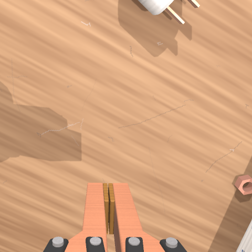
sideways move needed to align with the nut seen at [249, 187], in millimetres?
Right 114 mm

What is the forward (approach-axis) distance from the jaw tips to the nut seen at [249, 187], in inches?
About 2.2 in

